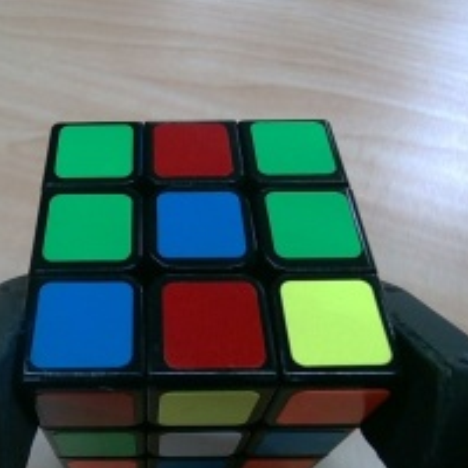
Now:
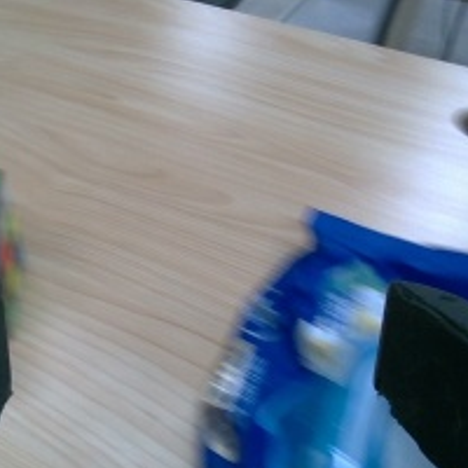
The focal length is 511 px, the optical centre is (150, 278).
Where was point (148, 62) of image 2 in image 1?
[348, 109]
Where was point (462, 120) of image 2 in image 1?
out of view
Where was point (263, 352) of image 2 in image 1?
out of view
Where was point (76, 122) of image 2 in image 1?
hidden
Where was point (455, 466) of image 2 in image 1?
on the gripper
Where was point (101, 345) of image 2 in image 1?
out of view
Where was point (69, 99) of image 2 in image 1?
hidden
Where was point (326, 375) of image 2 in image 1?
out of view
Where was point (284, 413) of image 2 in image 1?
out of view
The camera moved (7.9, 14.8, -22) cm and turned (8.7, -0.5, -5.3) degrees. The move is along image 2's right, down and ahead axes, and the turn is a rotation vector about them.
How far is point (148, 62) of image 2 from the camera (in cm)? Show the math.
Same point in image 1: (348, 109)
Lens distortion: small
Corrected for the turn = (348, 109) rotated by (-8.7, 0.5, 5.3) degrees = (357, 209)
Shift in x = 357 - 148 = 209 px
Pixels from centre = 357 - 150 = 207 px
Depth = (focal length * move right - pixels from centre * move ahead) / shift = (511 * 7.9 - 207 * (-22)) / 209 = (4036.9 - (-4554)) / 209 = 8590.9 / 209 = 41.1 cm
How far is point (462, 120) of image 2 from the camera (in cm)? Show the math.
Same point in image 1: out of view, so can't triangulate
Estimated depth: about 35.9 cm
